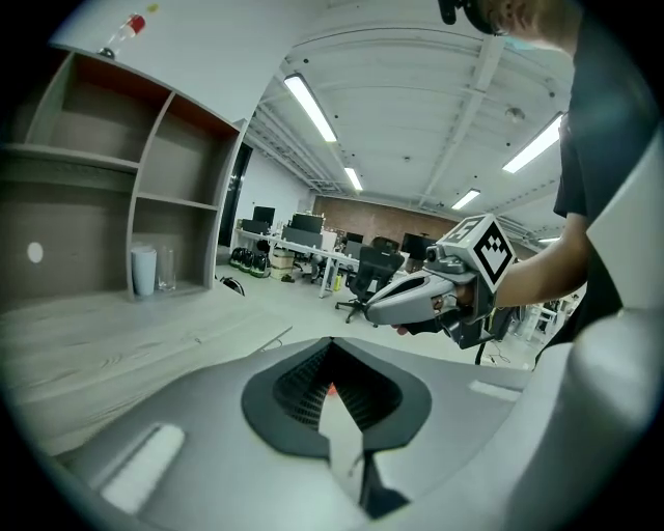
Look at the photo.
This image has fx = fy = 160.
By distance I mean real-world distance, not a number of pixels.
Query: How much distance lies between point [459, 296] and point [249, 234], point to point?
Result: Looks like 361.2 centimetres.
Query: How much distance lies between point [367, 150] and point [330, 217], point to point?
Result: Looks like 252.0 centimetres.
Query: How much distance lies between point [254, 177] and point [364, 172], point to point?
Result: Looks like 275.3 centimetres.
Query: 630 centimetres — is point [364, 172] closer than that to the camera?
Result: yes
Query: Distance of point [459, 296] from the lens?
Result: 14.9 centimetres from the camera.
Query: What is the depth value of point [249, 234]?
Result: Roughly 313.4 centimetres.
